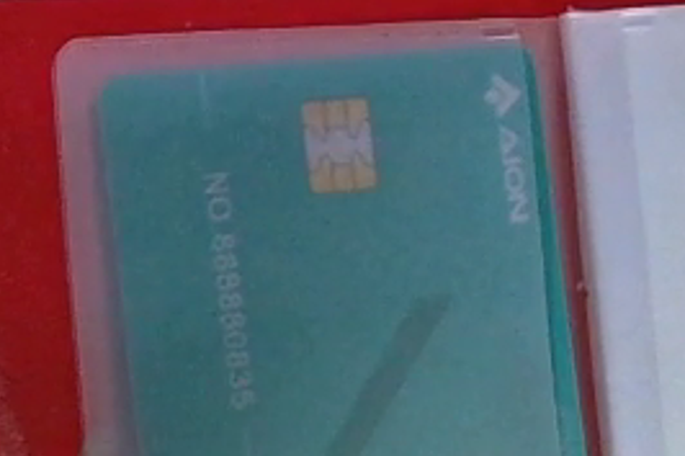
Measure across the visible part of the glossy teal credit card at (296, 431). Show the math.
Real span ≈ 5.4 cm
Opposite edges: (139, 449), (577, 399)
Span in the image = √((577 − 139)² + (449 − 399)²) = 441 px
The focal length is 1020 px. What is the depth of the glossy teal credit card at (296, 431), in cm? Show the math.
Depth = focal length × real span ÷ span in the image = 1020 × 5.4 ÷ 441 = 12.5 cm
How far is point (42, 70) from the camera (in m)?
0.125
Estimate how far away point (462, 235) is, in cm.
12.5
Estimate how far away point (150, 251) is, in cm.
11.8
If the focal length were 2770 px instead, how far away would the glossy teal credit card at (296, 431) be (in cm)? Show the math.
Depth = focal length × real span ÷ span in the image = 2770 × 5.4 ÷ 441 = 33.9 cm
